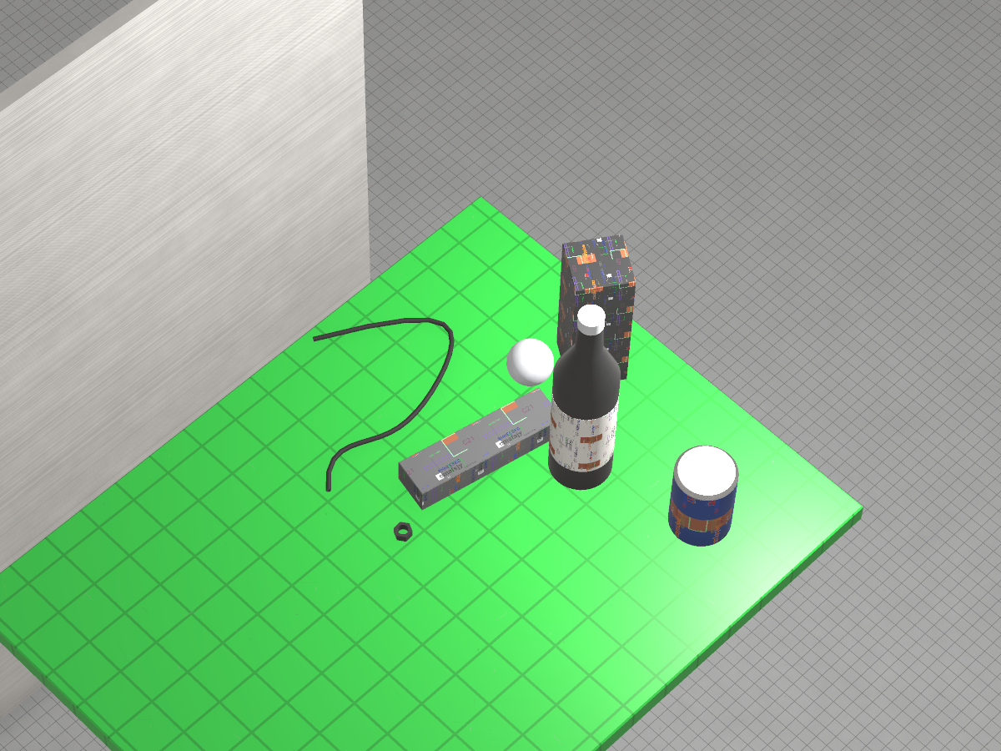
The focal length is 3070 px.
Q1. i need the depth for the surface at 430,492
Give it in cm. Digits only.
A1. 354

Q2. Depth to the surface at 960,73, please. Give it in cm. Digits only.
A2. 492

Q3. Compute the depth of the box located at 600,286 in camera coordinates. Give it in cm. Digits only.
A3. 350

